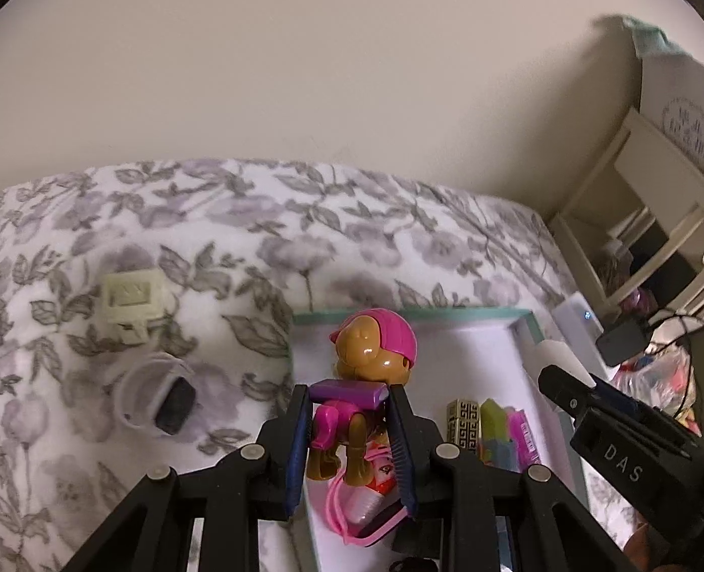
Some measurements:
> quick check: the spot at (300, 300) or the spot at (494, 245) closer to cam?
The spot at (300, 300)
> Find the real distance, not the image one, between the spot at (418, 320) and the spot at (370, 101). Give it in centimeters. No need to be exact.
27 centimetres
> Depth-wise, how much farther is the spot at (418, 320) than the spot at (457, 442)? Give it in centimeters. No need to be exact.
6 centimetres
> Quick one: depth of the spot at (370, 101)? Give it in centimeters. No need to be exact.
33 centimetres
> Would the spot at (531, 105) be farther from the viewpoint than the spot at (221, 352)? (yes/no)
Yes
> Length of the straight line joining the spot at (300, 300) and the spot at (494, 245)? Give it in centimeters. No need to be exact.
26 centimetres
